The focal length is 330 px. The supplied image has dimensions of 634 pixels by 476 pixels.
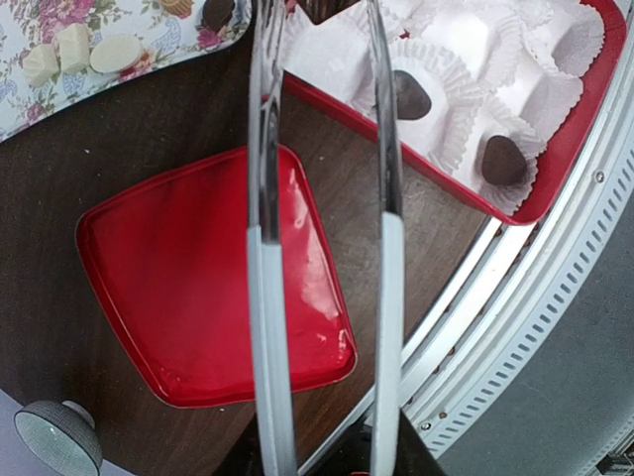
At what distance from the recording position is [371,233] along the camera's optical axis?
0.747ft

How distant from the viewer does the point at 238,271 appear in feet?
0.759

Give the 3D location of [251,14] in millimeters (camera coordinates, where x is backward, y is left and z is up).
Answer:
(-163, 45, 139)

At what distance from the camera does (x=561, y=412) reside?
0.964 ft

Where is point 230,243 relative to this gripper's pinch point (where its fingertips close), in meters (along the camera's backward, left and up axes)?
(-0.132, 0.067, 0.056)

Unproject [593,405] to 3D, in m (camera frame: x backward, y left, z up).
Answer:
(-0.299, -0.342, -0.200)

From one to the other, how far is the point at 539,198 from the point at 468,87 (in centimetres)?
8.1

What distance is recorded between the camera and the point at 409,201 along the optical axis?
8.72 inches

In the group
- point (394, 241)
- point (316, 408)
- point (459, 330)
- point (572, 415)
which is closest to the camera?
point (394, 241)

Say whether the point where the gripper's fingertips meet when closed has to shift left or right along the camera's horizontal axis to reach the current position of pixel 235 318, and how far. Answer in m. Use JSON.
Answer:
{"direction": "left", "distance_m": 0.070}

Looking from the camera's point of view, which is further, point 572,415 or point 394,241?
point 572,415

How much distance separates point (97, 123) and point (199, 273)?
13.8 centimetres

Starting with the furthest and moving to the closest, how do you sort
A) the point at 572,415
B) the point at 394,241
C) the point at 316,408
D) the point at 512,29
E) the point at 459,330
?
the point at 572,415
the point at 316,408
the point at 459,330
the point at 512,29
the point at 394,241

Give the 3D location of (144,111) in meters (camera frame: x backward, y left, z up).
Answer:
(-0.195, 0.126, 0.094)

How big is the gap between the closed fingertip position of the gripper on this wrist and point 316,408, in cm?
20.1

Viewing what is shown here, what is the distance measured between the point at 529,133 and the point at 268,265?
0.206m

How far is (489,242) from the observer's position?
232 mm

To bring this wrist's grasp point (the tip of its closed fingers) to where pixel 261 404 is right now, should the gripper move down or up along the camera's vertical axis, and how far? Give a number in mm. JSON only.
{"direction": "up", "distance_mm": 23}

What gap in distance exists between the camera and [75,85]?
181mm

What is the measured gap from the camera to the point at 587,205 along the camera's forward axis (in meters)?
0.222

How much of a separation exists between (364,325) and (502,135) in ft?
0.558

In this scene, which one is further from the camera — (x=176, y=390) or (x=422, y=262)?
(x=176, y=390)

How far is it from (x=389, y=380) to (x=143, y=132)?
0.224 m

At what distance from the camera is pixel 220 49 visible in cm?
17.0

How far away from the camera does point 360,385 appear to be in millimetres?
267

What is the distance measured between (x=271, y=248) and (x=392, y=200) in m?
0.025

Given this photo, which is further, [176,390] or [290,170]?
[176,390]
